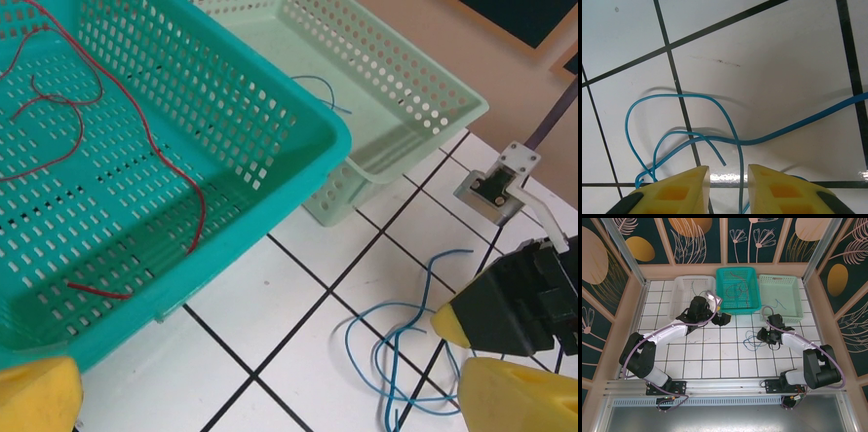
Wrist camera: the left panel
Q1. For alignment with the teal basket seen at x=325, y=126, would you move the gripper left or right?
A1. Right, that's it.

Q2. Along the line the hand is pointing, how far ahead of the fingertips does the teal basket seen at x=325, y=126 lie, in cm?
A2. 21.9cm.

